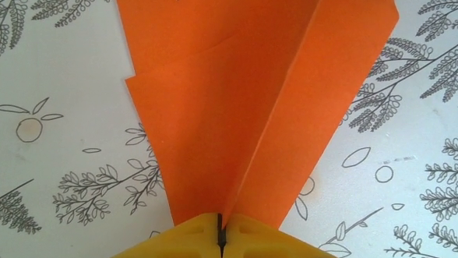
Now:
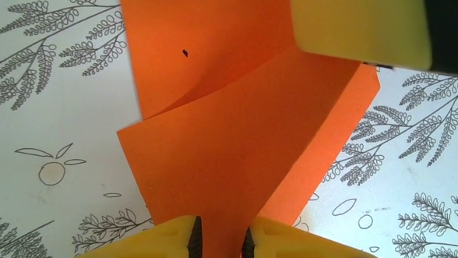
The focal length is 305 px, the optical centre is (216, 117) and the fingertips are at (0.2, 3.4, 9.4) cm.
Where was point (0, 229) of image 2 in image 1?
out of view
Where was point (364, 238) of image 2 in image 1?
[383, 194]
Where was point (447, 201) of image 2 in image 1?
out of view
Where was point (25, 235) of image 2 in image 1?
[5, 195]
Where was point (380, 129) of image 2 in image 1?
[394, 65]
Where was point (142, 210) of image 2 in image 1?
[123, 165]
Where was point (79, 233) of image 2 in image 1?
[59, 192]
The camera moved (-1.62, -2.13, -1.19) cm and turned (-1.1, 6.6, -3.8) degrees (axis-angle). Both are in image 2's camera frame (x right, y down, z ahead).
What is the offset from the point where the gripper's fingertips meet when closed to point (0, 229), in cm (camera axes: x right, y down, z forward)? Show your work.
Match in image 1: out of view, so can't triangulate
Estimated depth ~ 10.0 cm
Right of the camera = (x - centre x) * depth / focal length = (0 - 216) * 10.0 / 305 = -7.1 cm
Down from the camera = (y - centre y) * depth / focal length = (229 - 117) * 10.0 / 305 = 3.7 cm
From the fingertips = (right, down, depth) - fingertips = (-7.1, 3.7, 10.0) - (0.2, 3.4, 9.4) = (-7.3, 0.3, 0.6) cm
Between the fingers? no
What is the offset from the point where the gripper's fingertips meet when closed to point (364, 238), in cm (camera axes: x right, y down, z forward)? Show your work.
Match in image 1: (383, 194)
Lens distortion: small
Without the rotation = (383, 194) rotated by (1.1, -6.6, 3.8) degrees = (334, 193)
Shift in y = 193 - 238 = -45 px
Pixels from centre = 193 - 117 = 76 px
Depth = (focal length * move down - pixels from centre * move ahead) / shift = (305 * (-2.13) - 76 * (-1.19)) / (-45) = (-649.65 - (-90.44)) / (-45) = -559.21 / (-45) = 12.4 cm
Right of the camera = (x - centre x) * depth / focal length = (364 - 216) * 12.4 / 305 = 6.0 cm
Down from the camera = (y - centre y) * depth / focal length = (238 - 117) * 12.4 / 305 = 4.9 cm
From the fingertips = (right, down, depth) - fingertips = (6.0, 4.9, 12.4) - (0.2, 3.4, 9.4) = (5.8, 1.5, 3.0) cm
Between the fingers? no
